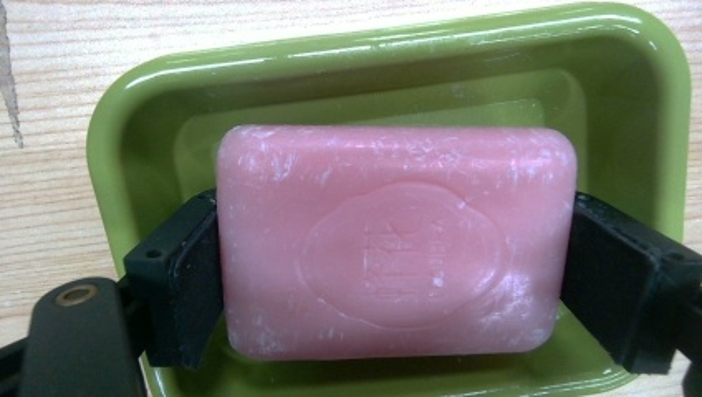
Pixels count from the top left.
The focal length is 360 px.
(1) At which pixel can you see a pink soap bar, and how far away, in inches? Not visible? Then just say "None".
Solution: x=394, y=252, 2.8 inches
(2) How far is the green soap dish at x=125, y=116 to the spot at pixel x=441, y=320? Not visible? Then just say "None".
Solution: 3.0 inches
